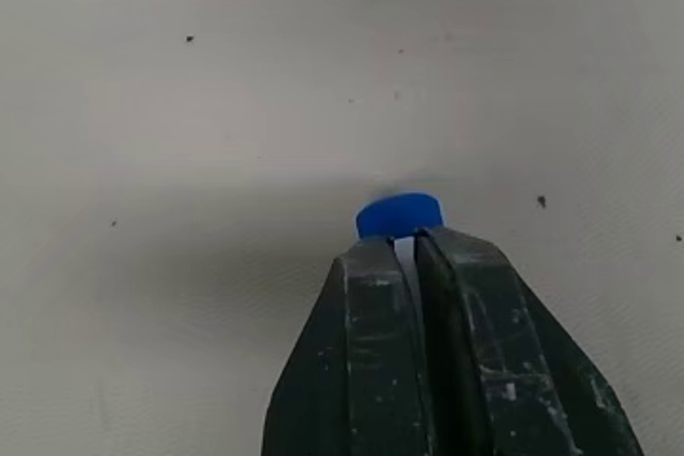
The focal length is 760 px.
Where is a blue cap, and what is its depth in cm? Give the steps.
Pixel: (395, 218)
Edge pixels: (356, 225), (440, 208)
Size in pixels = sqrt((440 - 356)**2 + (225 - 208)**2) = 86 px
Real size ~ 1.2 cm
Distance = focal length * real size / size in pixels = 760 * 1.2 / 86 = 10.6 cm
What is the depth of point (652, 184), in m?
0.114
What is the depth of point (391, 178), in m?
0.120
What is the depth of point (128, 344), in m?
0.117
